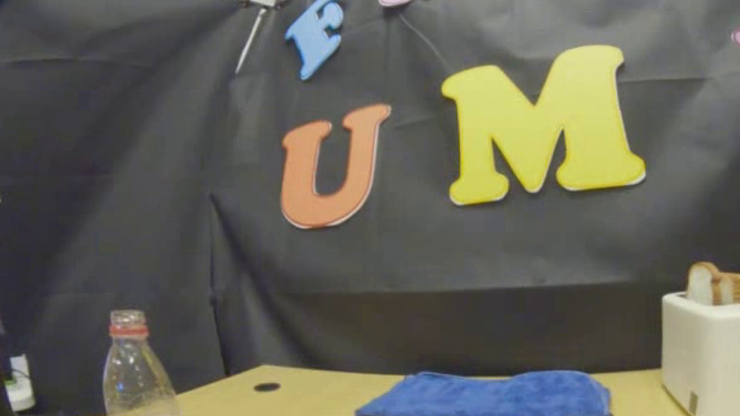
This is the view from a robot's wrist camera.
The depth of the point at 496,98 exceeds that of the point at 488,384 by 21.4 centimetres.
The camera is separated from the point at 461,353 by 77.7 centimetres.
The camera sees the point at 385,348 at a depth of 88.5 centimetres.
Checking the point at 368,341 against the point at 674,231, the one with less depth is the point at 674,231.
The photo places the point at 238,301 at a depth of 123.7 centimetres.
